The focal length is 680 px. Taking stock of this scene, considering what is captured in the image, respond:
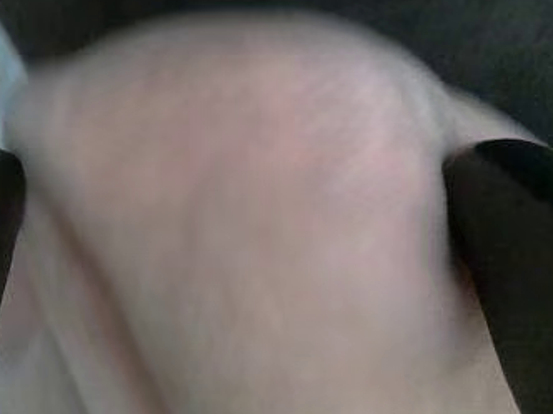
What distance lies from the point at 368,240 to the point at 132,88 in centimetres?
3.7

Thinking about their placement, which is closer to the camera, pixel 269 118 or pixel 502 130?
pixel 269 118

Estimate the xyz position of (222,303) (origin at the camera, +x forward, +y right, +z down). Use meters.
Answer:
(0.082, -0.007, 0.011)

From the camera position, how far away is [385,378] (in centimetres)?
8.6

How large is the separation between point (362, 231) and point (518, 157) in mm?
23

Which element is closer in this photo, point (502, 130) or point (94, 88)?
point (94, 88)

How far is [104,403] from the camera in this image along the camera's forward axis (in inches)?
3.76

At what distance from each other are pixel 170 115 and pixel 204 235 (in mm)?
16

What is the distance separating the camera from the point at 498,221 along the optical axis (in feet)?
0.292

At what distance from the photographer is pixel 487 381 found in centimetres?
9.5

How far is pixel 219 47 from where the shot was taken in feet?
0.316

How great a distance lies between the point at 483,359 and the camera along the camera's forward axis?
0.095 metres

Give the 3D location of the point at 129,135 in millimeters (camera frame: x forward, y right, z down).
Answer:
(86, -19, -9)

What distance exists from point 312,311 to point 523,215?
0.091 ft

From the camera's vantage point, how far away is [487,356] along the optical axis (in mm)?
96

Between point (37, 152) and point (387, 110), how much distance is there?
5.0cm

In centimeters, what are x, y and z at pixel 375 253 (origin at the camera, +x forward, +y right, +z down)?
(8.7, 1.2, 0.5)

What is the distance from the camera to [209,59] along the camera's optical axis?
0.309 feet

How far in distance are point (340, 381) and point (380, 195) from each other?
0.023 m

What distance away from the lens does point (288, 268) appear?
0.083 m
